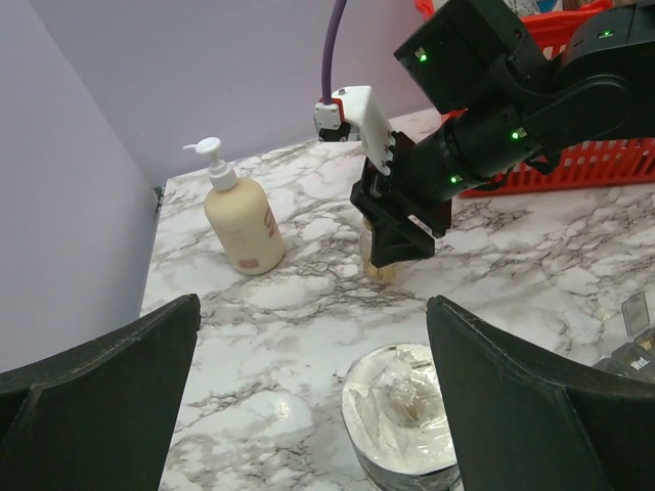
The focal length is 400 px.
Question: Is the point at (579,269) further away from the camera than the point at (366,172)? Answer yes or no.
Answer: Yes

Question: Is the point at (629,340) further away from the camera than the point at (48,253)? Answer yes or no.
Answer: No

Question: Is the point at (218,226) further away from the camera than the point at (332,243)? Answer yes or no.
Answer: No

Question: Based on this photo, what's the distance between the point at (299,333) and the point at (579,269)?
Answer: About 0.334 m

Question: Let me know the depth of the point at (299,333).
Answer: About 0.475 m

